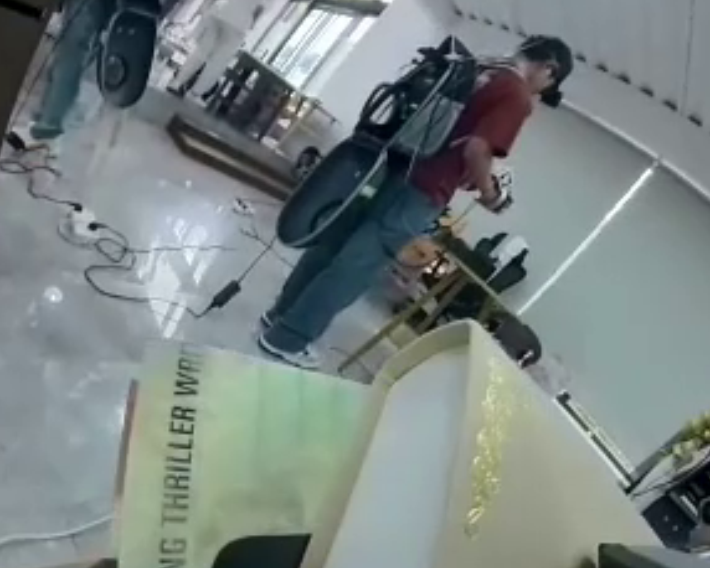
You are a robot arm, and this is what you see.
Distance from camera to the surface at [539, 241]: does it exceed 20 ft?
no
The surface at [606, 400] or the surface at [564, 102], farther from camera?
the surface at [564, 102]
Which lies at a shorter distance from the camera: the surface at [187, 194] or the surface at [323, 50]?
That's the surface at [187, 194].
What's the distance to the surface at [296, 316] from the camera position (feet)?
Somewhere near 4.8 ft.
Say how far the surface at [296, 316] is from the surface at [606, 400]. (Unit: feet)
My estimate is 8.8 ft.
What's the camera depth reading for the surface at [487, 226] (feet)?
It's 12.0 ft away.
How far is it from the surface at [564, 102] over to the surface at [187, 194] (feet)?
I get 11.1 ft.
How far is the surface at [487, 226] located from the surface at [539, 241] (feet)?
Roughly 1.8 ft.
